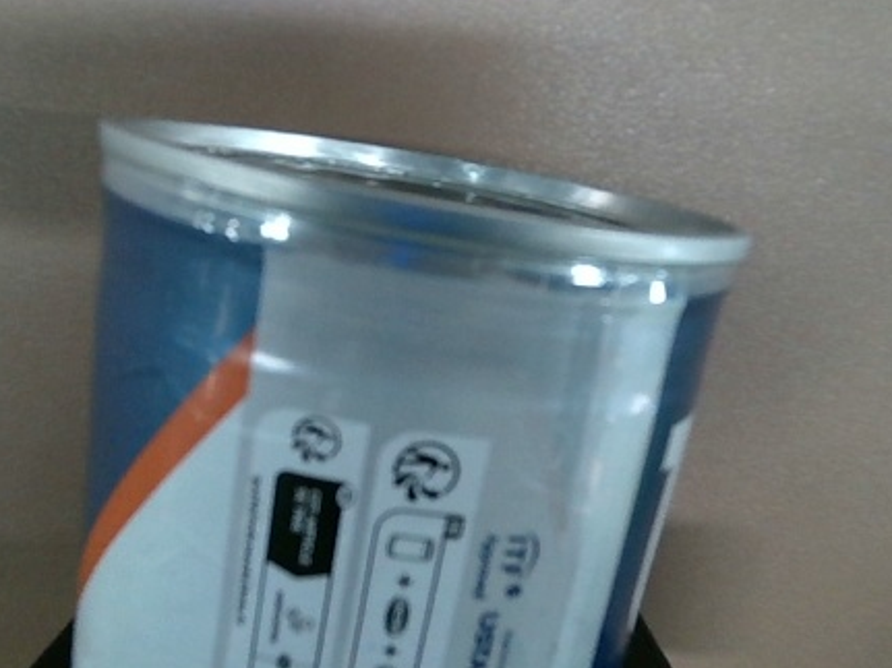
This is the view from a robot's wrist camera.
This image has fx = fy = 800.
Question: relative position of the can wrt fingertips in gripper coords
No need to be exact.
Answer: Right by 0 in; up by 3 in; back by 3 in.

